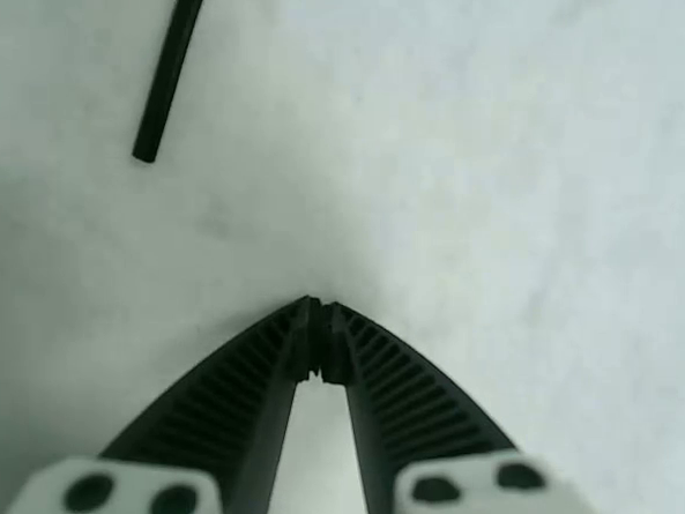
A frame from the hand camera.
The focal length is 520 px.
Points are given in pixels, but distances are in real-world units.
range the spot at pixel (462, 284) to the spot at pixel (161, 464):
96 mm.
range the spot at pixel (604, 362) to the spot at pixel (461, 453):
105 mm.
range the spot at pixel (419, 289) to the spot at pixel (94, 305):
87 mm.
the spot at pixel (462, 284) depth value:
151 mm.
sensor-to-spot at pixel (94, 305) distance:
136 mm.
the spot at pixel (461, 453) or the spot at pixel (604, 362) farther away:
The spot at pixel (604, 362).
